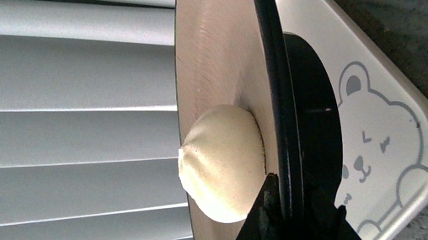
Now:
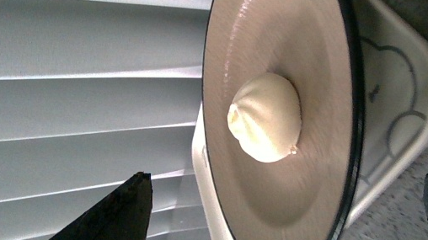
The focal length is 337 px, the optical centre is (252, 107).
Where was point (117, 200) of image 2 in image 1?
on the gripper
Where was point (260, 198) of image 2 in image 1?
hidden
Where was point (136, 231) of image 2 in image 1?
on the gripper
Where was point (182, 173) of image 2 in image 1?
hidden
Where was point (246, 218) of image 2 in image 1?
out of view
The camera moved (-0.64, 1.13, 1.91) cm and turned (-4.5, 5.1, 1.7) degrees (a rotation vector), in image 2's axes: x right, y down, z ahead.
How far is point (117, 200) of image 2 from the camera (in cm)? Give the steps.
Same point in image 1: it moves with the camera, so can't triangulate
Estimated depth ≈ 8.4 cm
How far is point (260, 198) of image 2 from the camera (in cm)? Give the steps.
Same point in image 1: hidden, so can't triangulate
Estimated depth ≈ 25.3 cm
